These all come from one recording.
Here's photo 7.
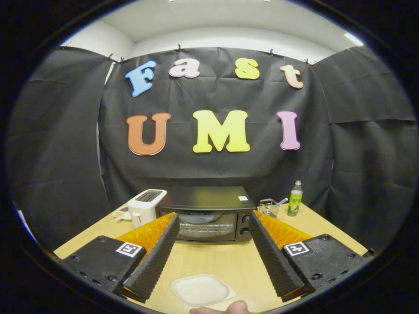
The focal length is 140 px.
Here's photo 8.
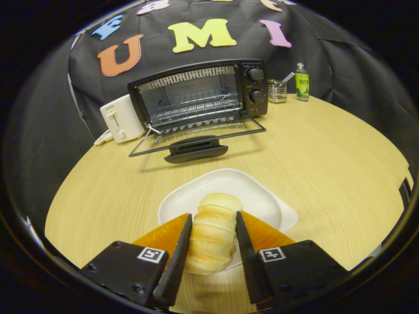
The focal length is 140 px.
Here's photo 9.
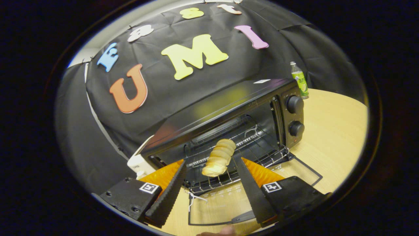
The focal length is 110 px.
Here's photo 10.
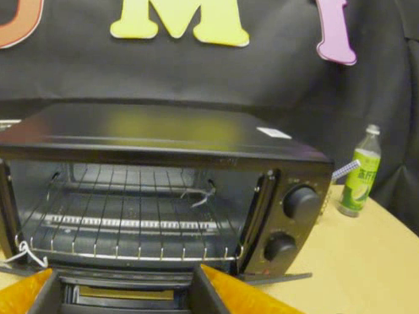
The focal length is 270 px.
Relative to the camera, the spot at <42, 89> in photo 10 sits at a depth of 52.7 centimetres.
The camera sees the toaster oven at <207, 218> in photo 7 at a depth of 39.5 centimetres.
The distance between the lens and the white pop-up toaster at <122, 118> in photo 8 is 34.0 centimetres.
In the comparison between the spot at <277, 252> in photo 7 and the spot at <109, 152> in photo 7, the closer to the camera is the spot at <277, 252> in photo 7.
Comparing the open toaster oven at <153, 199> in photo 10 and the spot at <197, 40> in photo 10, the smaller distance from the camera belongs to the open toaster oven at <153, 199> in photo 10.
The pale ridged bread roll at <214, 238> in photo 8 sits 10.0 centimetres from the camera.
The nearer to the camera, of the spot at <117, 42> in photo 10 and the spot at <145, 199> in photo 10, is the spot at <145, 199> in photo 10.
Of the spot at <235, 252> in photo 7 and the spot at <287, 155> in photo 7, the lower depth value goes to the spot at <235, 252> in photo 7.
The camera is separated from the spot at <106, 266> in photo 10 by 25.8 centimetres.
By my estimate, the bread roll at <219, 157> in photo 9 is 18.3 centimetres from the camera.
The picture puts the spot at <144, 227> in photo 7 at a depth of 10.2 centimetres.
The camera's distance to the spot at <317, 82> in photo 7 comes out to 74.0 centimetres.
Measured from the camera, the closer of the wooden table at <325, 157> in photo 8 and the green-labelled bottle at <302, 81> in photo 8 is the wooden table.
